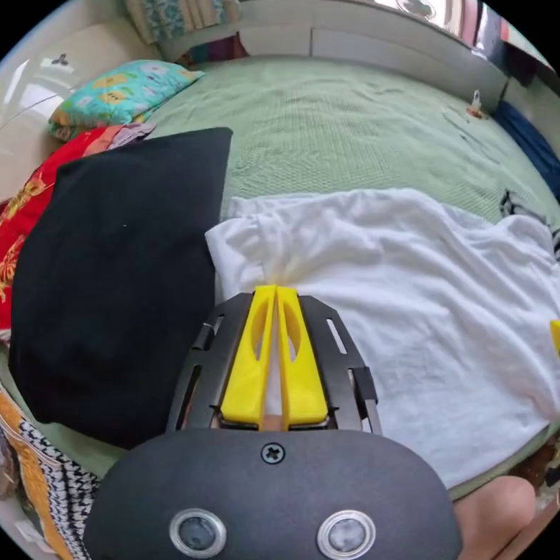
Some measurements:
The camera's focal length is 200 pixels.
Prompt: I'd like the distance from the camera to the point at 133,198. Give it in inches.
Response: Roughly 7.7 inches

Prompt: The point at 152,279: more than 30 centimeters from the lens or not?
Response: No

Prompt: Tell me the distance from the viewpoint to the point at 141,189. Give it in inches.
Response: Roughly 8.0 inches

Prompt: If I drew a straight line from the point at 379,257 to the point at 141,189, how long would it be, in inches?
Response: Roughly 12.1 inches

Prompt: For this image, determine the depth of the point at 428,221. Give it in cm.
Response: Roughly 23.4 centimeters

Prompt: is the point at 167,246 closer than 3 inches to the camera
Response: No

